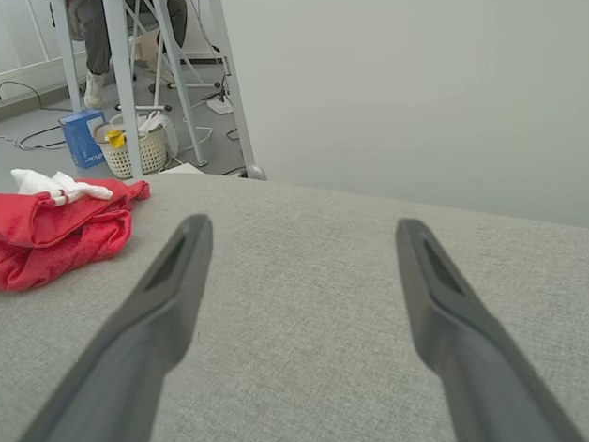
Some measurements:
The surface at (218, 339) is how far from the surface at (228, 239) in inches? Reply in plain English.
Roughly 4.7 inches.

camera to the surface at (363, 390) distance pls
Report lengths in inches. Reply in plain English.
I'd estimate 9.8 inches.

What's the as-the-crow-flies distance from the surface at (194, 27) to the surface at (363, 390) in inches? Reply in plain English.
Somewhere around 108.8 inches.

